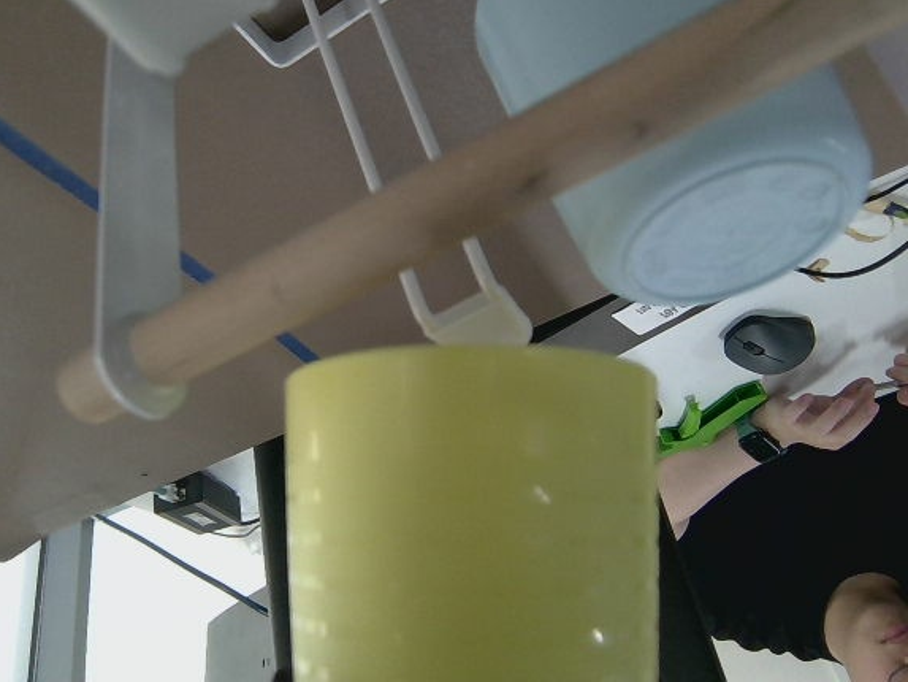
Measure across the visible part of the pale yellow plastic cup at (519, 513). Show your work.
Real span ≈ 5.3 cm
Opposite edges: (287, 513), (658, 513)
Span in pixels = 658 - 287 = 371 px
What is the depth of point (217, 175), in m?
0.322
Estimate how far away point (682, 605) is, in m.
0.445
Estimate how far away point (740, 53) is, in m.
0.092
